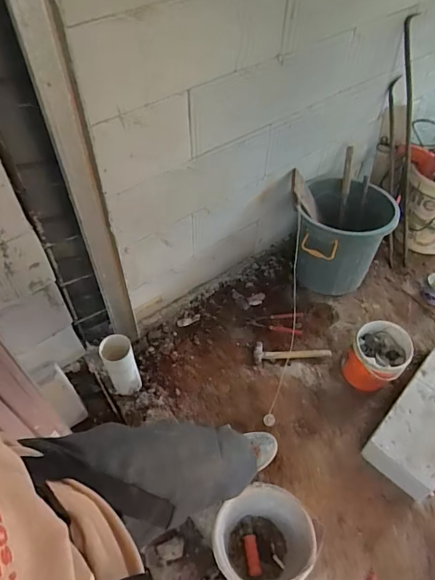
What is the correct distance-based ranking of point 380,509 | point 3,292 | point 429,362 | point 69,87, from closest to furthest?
point 69,87 < point 3,292 < point 380,509 < point 429,362

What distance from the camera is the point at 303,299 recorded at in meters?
1.678

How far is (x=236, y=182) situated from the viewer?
1377 millimetres

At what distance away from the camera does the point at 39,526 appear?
28.1cm

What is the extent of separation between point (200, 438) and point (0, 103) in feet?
2.461

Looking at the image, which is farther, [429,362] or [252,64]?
[429,362]

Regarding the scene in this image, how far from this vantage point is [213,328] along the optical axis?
1.623 meters

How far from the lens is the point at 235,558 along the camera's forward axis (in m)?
1.145

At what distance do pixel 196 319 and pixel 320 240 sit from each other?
0.548 metres

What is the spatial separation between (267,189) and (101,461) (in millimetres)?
1146

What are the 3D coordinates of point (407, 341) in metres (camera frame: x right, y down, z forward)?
(0.619, 0.167, 1.407)

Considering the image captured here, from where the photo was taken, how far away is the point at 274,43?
1094 mm

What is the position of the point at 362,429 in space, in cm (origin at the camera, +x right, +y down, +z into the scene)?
(45.5, 43.8, 135.9)

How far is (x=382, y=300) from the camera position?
1722 mm

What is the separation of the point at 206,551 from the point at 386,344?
0.830 metres

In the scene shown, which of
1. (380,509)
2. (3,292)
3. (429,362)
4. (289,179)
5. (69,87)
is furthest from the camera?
(289,179)

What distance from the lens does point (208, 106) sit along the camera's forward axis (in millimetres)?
1112

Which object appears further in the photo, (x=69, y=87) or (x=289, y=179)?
(x=289, y=179)

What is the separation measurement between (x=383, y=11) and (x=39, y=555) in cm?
151.7

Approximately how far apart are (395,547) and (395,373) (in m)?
0.483

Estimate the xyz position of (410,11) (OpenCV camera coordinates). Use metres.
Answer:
(0.587, -0.849, 1.316)

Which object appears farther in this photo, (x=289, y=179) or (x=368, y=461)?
(x=289, y=179)

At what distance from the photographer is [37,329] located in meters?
1.266
